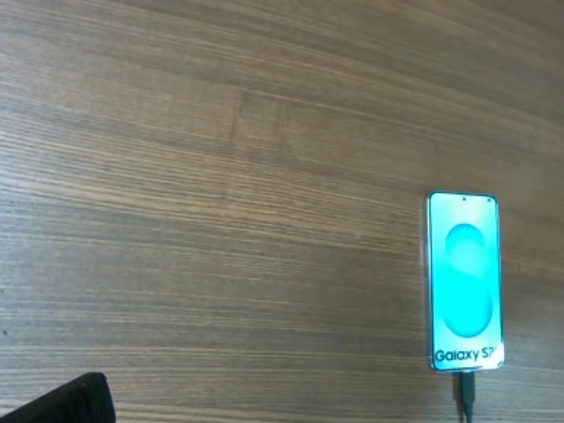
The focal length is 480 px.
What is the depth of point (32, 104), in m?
0.296
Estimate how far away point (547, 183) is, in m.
0.451
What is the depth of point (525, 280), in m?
0.427
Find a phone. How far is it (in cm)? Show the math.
Location: (465, 234)
Opposite edges: (462, 191), (466, 370)
Size in pixels = sqrt((466 - 462)^2 + (370 - 191)^2) = 179 px
Actual size ≈ 14.7 cm
Distance = focal length * actual size / size in pixels = 480 * 14.7 / 179 = 39.4 cm
